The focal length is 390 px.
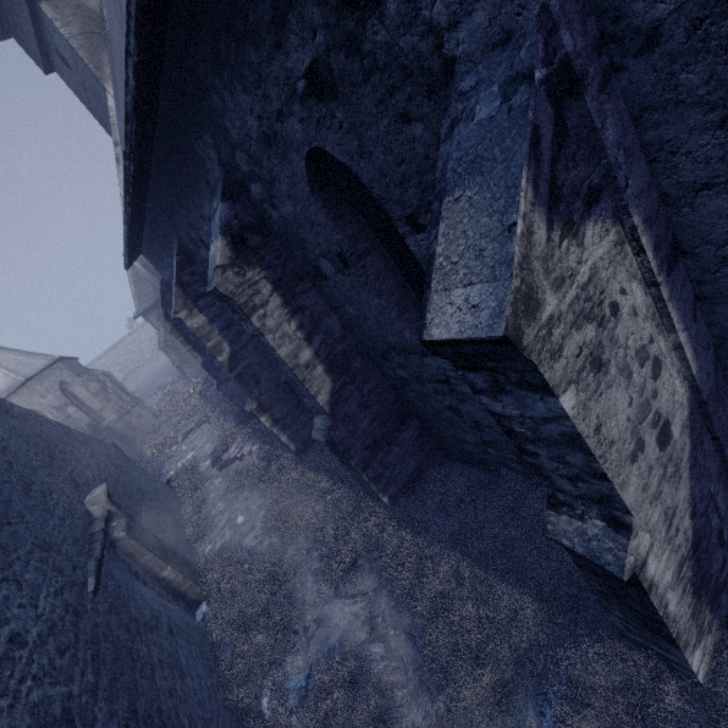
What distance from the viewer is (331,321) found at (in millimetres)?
6158

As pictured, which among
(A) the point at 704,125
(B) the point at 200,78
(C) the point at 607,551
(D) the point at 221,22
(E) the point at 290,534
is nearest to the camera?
(A) the point at 704,125

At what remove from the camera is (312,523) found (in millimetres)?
8149

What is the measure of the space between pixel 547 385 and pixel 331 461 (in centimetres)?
795

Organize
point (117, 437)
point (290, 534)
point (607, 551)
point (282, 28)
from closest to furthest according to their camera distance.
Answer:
point (607, 551) < point (282, 28) < point (290, 534) < point (117, 437)

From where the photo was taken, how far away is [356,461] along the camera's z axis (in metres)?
6.41

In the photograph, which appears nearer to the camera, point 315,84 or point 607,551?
point 607,551

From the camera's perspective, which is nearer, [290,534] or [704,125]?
[704,125]

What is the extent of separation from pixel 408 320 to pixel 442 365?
2.44 ft

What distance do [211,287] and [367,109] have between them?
3358 millimetres

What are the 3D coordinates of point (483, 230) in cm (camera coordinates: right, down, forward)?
(64, -72, 212)

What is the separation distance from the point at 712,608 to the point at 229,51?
636cm

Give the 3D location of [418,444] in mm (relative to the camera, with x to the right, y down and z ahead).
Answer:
(977, 1445, 7067)

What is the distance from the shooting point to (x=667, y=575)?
9.16ft

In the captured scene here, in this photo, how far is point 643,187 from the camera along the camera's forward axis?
2420 millimetres

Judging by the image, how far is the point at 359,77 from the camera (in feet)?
9.50

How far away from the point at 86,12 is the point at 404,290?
46.5 feet

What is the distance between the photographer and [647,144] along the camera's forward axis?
2.37 meters

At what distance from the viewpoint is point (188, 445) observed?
19.5 meters

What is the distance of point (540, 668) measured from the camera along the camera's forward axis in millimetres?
3930

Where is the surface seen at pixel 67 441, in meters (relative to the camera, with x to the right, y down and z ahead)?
(-7.67, 2.01, 10.09)

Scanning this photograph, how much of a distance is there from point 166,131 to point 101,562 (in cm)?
686

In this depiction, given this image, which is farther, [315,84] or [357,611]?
[357,611]
